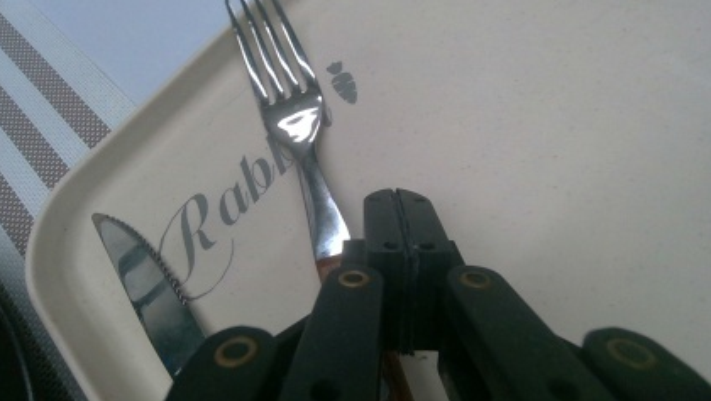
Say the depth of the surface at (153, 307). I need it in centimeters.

12.1 cm or so.

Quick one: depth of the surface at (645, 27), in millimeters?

Somewhere near 125 mm.

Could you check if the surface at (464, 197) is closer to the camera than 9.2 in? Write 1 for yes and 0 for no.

1

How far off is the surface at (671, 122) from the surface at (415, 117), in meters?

That's roughly 0.079 m.

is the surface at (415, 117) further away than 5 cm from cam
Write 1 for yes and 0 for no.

1

